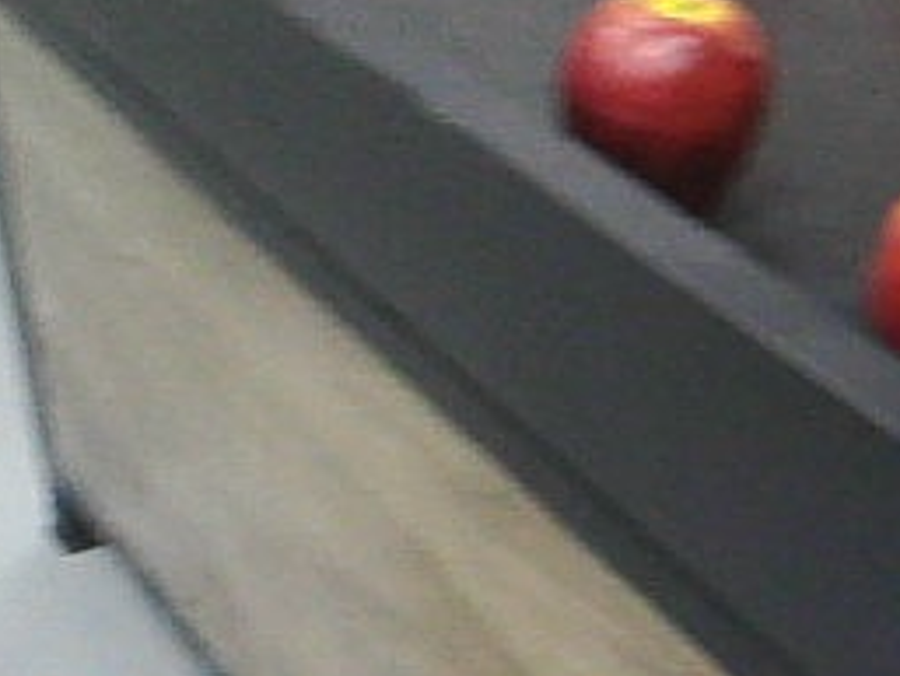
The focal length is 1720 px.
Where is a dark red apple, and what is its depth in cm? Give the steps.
Position in the image: (670, 68)
Opposite edges: (579, 21), (754, 130)
Apparent size = √((754 − 579)² + (130 − 21)²) = 206 px
Physical size ≈ 7.8 cm
Distance from the camera = focal length × physical size / apparent size = 1720 × 7.8 / 206 = 65.1 cm
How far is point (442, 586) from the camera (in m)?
0.782
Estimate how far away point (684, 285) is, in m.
0.490
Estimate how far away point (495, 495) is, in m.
0.700
